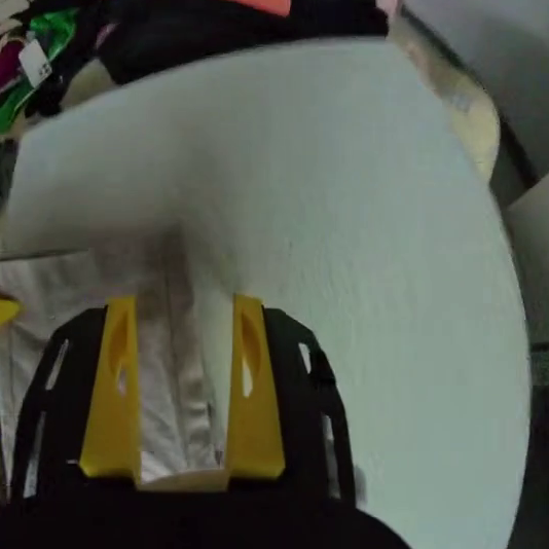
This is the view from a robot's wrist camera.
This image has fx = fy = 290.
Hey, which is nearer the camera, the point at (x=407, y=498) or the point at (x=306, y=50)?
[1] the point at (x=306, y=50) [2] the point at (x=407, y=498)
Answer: [2] the point at (x=407, y=498)
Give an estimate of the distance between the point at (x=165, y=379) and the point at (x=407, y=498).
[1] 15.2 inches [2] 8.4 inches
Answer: [2] 8.4 inches
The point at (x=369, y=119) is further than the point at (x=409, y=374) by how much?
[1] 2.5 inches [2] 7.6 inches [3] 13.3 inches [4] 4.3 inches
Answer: [1] 2.5 inches
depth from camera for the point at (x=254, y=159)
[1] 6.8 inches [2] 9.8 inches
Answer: [2] 9.8 inches
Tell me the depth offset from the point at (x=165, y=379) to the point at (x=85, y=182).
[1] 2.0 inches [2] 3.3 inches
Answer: [1] 2.0 inches
